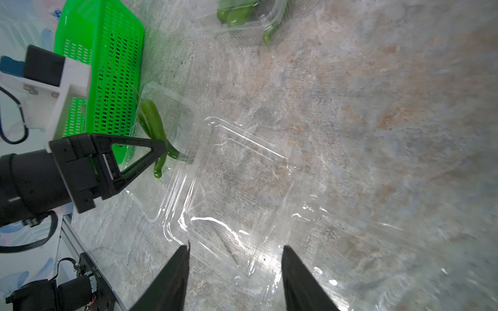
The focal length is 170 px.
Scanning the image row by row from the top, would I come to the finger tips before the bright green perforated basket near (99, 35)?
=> no
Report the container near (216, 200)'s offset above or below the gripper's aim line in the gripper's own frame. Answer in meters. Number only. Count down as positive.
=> 0.084
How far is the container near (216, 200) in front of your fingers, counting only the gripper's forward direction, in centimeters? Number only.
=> 14.2
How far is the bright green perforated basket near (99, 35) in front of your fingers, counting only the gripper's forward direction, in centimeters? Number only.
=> 29.2
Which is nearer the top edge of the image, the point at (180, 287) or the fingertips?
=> the fingertips
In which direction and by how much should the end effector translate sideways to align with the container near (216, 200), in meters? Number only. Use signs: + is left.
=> 0.033
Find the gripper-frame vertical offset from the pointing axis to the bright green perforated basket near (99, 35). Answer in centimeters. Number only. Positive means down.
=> -12.7
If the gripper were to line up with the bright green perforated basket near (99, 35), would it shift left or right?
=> left
